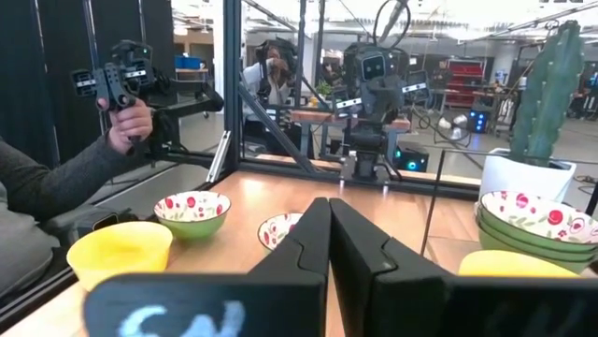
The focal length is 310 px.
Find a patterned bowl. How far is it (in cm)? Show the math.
Pixel: (192, 212)
Edges: (156, 215), (225, 215)
Size in the image = 225 − 156 = 69 px
Actual size ≈ 12.2 cm
Depth = focal length × actual size / size in the image = 310 × 12.2 / 69 = 54.8 cm
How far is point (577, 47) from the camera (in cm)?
52.9
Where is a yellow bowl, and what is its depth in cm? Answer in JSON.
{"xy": [125, 248], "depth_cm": 47.4}
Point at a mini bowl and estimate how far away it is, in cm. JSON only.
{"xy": [534, 219], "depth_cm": 42.9}
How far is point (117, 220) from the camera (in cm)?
51.4
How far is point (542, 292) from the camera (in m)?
0.04
